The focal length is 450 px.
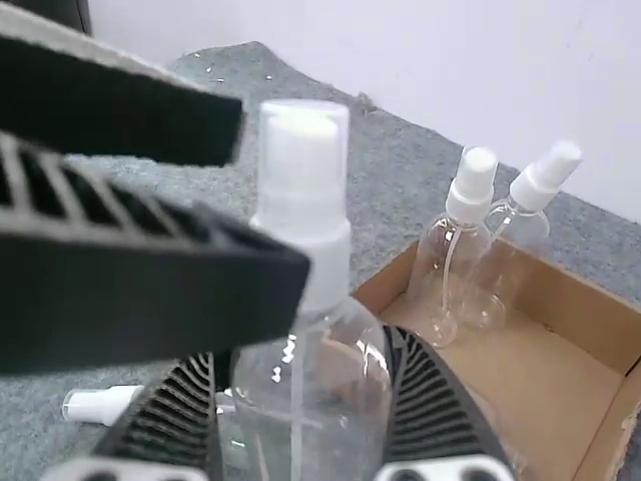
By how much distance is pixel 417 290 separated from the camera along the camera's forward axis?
1.086 ft

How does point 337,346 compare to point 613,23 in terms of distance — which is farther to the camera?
point 613,23

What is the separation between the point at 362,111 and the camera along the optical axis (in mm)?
574

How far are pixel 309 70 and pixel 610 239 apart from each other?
0.431 meters

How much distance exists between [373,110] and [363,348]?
0.497 m

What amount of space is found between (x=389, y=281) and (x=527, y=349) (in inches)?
4.08

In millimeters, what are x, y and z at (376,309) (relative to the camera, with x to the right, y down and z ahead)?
(34, 50, 331)

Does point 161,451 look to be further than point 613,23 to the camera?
No

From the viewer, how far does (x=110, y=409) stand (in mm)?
258

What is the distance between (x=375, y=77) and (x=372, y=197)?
196mm

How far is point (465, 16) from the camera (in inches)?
17.84

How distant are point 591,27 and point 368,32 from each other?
24.5 cm

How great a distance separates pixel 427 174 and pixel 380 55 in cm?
17.0

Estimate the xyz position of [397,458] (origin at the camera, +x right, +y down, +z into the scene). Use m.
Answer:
(0.012, 0.040, 0.083)

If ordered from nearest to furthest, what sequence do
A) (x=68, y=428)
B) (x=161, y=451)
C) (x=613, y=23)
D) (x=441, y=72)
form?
(x=161, y=451) → (x=68, y=428) → (x=613, y=23) → (x=441, y=72)

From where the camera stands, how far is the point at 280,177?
9.6 centimetres

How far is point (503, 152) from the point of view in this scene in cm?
49.0

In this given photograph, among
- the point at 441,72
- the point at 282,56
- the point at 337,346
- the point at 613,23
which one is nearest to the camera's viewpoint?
the point at 337,346

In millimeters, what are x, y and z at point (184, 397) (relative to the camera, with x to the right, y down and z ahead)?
(-34, 36, 105)

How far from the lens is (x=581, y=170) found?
1.439 feet

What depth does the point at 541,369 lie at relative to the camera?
11.74 inches

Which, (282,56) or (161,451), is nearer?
(161,451)

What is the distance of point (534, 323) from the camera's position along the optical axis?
32.7 cm
